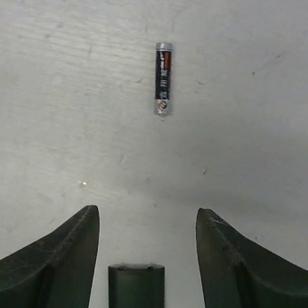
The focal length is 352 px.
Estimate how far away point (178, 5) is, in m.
0.208
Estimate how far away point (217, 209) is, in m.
0.234
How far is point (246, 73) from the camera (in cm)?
21.5
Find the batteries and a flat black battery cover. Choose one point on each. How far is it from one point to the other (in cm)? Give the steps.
Batteries: pixel (163, 78), depth ≈ 21.1 cm
Flat black battery cover: pixel (136, 307), depth ≈ 24.3 cm
Difference across the image ≈ 15.2 cm
Depth difference = 24.3 - 21.1 = 3.2 cm
Distance = sqrt(difference across the image^2 + depth difference^2) = sqrt(15.2^2 + 3.2^2) = 15.5 cm
